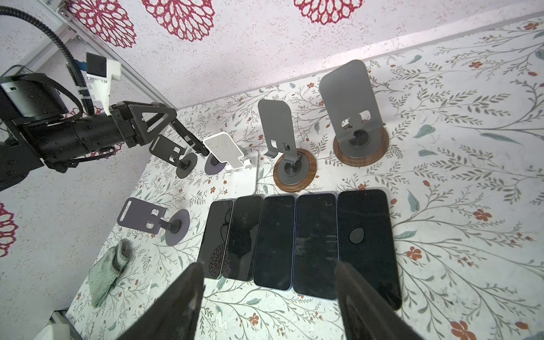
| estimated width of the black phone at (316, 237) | 2.6 inches |
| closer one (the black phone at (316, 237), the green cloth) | The black phone |
